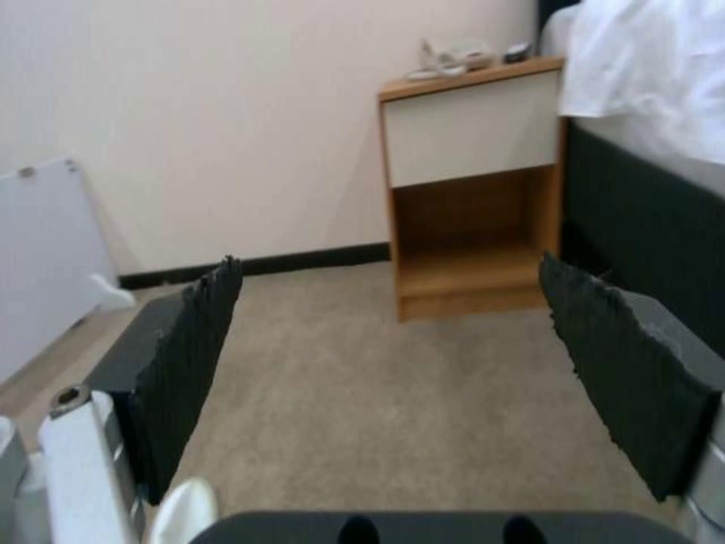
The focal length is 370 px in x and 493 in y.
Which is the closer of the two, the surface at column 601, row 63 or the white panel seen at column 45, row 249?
the surface at column 601, row 63
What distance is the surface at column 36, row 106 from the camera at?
123.2 cm
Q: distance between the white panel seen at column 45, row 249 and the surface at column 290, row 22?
95.3 cm
